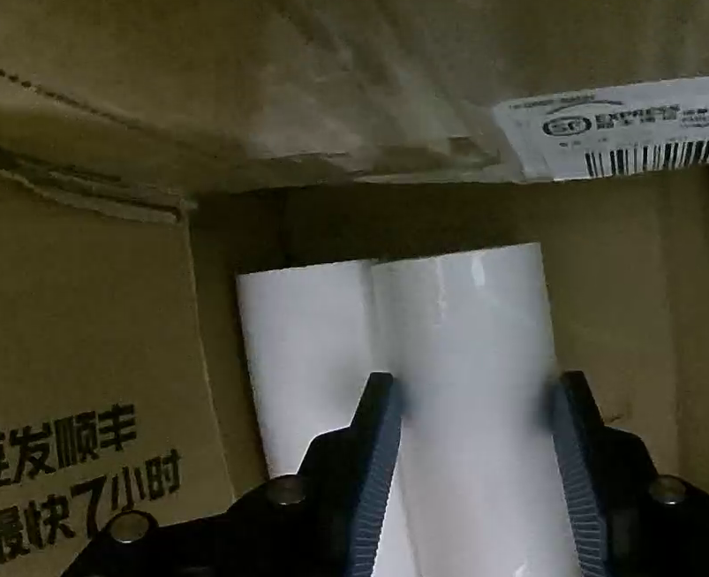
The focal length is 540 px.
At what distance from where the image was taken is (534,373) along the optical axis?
116 mm

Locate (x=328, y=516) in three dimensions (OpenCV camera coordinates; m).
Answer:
(-0.005, 0.035, 0.079)

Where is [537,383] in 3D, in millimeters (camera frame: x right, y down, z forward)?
(40, 22, 116)

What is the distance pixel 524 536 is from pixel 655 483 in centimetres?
5.5

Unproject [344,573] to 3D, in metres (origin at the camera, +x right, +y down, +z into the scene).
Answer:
(-0.003, 0.040, 0.069)

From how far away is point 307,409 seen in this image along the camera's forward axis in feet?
0.467

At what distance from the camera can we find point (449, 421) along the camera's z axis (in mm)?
118

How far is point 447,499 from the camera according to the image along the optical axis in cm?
12.2

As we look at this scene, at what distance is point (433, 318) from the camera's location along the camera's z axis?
0.116 meters

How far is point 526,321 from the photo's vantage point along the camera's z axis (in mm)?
115

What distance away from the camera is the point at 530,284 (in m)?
0.116

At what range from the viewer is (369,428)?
0.104m

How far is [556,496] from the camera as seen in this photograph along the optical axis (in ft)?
0.389

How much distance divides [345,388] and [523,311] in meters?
0.051
